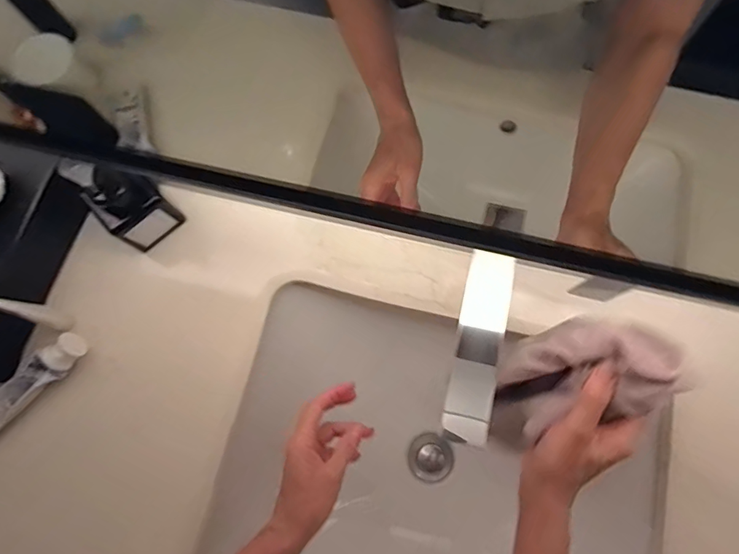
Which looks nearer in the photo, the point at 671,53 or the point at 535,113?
the point at 671,53

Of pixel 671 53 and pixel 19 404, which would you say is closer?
pixel 671 53

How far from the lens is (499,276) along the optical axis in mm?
375

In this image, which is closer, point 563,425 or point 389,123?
point 563,425

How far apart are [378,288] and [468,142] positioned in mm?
284

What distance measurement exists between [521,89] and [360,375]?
0.444 metres

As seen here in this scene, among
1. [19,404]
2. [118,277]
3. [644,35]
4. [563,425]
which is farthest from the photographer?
[118,277]

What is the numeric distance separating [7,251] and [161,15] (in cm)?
35.7

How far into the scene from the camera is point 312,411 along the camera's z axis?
0.461 m

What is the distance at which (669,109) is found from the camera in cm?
65.4

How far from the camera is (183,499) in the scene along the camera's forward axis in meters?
0.511

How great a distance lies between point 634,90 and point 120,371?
62.0cm

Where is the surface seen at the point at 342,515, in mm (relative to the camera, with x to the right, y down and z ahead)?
(-32, 298, 583)

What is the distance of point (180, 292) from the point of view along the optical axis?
22.87 inches

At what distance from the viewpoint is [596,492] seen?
0.623m

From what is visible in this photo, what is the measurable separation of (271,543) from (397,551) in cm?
21.7

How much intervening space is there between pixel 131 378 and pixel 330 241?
27.6cm

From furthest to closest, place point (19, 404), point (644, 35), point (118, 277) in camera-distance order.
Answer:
1. point (118, 277)
2. point (19, 404)
3. point (644, 35)

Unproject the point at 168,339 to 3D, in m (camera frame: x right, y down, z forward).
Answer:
(-0.234, 0.074, 0.563)

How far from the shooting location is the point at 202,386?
541 mm

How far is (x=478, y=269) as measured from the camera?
38.0cm

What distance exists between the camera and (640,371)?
31.9cm

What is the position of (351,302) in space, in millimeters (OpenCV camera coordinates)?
(-21, 32, 594)
